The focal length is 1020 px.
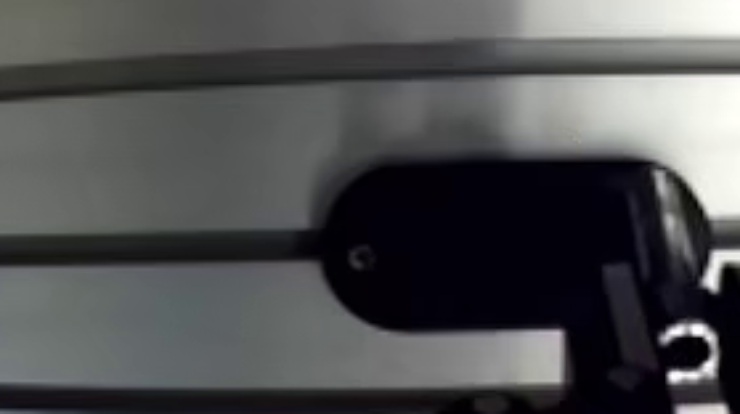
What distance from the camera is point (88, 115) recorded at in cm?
27.6

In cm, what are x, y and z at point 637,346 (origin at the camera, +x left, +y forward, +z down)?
(-3.9, 14.5, 2.1)

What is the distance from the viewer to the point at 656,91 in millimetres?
258

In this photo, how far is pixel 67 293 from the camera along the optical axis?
0.969ft

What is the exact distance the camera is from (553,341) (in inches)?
11.21

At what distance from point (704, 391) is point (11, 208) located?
0.212 metres

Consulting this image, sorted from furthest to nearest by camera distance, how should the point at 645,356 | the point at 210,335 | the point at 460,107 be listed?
the point at 210,335
the point at 460,107
the point at 645,356

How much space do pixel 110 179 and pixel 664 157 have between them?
6.03 inches

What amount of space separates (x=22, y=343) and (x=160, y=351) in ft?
0.151

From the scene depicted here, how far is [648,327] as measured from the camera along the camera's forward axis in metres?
0.151

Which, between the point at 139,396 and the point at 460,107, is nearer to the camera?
the point at 460,107

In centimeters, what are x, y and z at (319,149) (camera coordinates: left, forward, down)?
(1.3, 27.3, -1.5)

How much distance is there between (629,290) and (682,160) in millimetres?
112

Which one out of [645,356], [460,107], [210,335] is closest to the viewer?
[645,356]

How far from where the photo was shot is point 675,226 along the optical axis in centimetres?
18.8

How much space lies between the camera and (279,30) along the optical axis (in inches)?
10.34

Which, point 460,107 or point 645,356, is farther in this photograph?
point 460,107

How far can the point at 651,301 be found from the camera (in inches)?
6.58

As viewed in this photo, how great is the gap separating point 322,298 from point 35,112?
0.319 ft

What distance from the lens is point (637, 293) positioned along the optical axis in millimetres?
162

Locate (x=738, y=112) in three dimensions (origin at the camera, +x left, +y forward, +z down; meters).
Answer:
(-0.098, 0.258, -0.025)

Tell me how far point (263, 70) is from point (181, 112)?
0.082 ft
